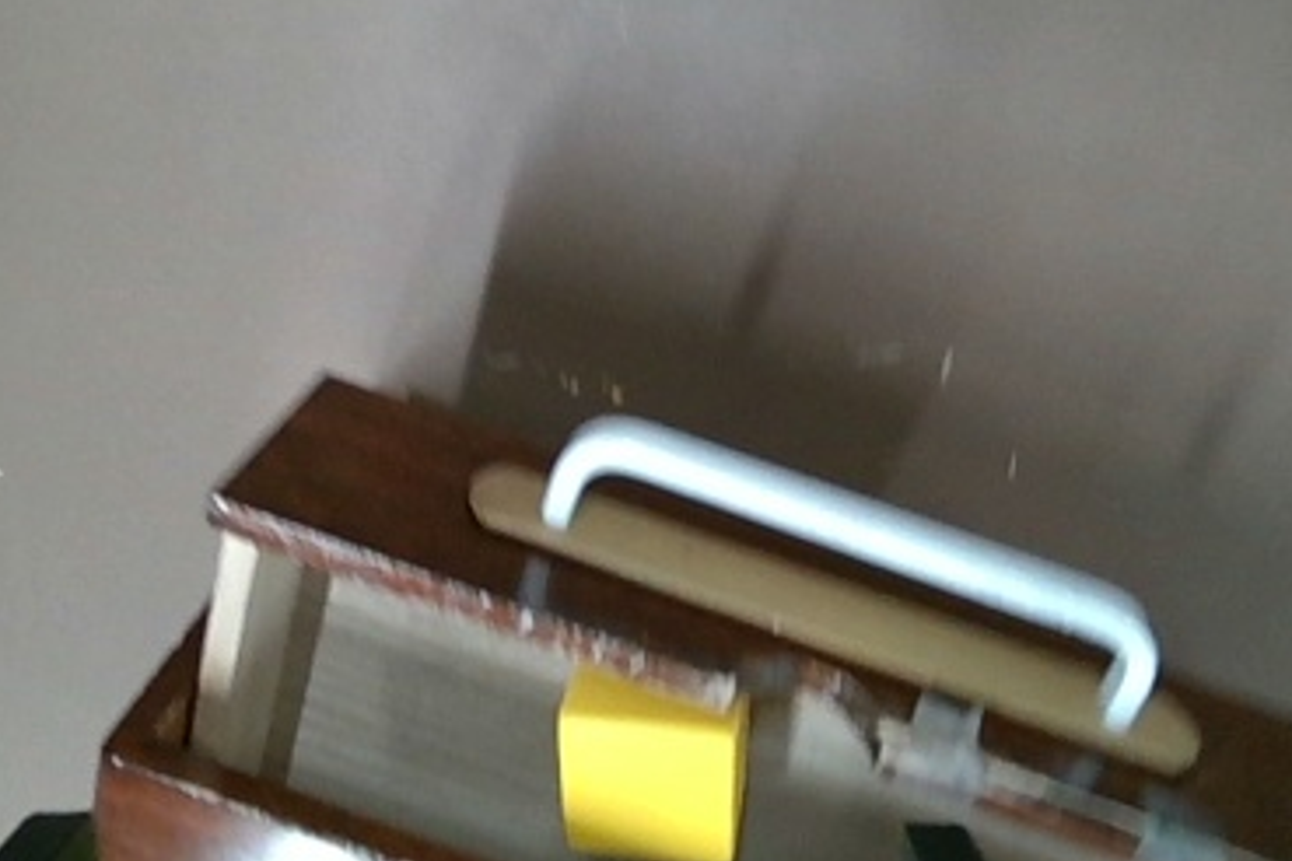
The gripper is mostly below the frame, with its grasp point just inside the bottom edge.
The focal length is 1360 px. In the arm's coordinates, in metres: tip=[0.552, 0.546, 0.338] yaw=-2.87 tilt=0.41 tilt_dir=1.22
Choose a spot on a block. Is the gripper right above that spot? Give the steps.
Block: at (646, 771)
Going straight down, the gripper lands at: (803, 119)
Gap right in the picture ~ -0.018 m
Gap up in the picture ~ -0.143 m
Picture right, in the arm's axes = (cos(yaw), sin(yaw)) = (cos(-2.87), sin(-2.87)) = (-0.963, -0.268)
Picture up, in the arm's axes = (-sin(yaw), cos(yaw)) = (0.268, -0.963)
Move = gap right * picture right + gap up * picture up = -0.018 * (-0.963, -0.268) + (-0.143) * (0.268, -0.963) = (-0.021, 0.143) m
New position = tip + move = (0.552, 0.546) + (-0.021, 0.143) = (0.531, 0.689) m
Length of the move = sqrt((-0.021)**2 + 0.143**2) = 0.145 m
Lined up (within 0.02 m)? 0.145 >= 0.02, so no
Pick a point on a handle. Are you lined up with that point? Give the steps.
Handle: at (873, 547)
Going straight down, the gripper lands at: (803, 119)
Gap right in the picture ~ 0.038 m
Gap up in the picture ~ -0.073 m
Picture right, in the arm's axes = (cos(yaw), sin(yaw)) = (cos(-2.87), sin(-2.87)) = (-0.963, -0.268)
Picture up, in the arm's axes = (-sin(yaw), cos(yaw)) = (0.268, -0.963)
Move = gap right * picture right + gap up * picture up = 0.038 * (-0.963, -0.268) + (-0.073) * (0.268, -0.963) = (-0.056, 0.060) m
New position = tip + move = (0.552, 0.546) + (-0.056, 0.060) = (0.496, 0.606) m
Length of the move = sqrt((-0.056)**2 + 0.060**2) = 0.082 m
Lined up (within 0.02 m)? 0.082 >= 0.02, so no
